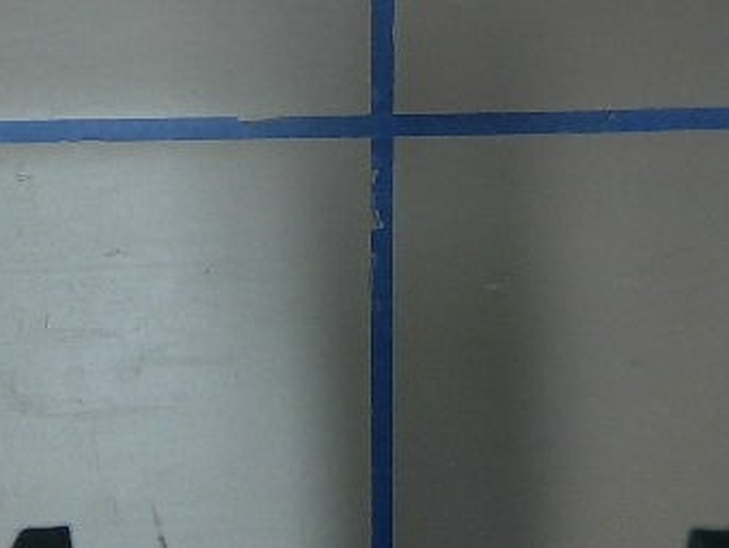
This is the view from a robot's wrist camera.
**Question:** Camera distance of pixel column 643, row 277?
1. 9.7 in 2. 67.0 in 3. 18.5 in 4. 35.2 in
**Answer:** 3

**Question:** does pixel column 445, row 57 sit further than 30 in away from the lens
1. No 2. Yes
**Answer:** 1

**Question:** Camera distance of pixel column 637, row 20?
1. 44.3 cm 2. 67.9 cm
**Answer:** 1

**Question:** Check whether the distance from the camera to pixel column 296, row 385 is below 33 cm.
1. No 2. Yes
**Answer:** 1

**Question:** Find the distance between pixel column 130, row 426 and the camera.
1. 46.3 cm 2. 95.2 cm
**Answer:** 1

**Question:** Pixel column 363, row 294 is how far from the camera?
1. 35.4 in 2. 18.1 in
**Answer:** 2

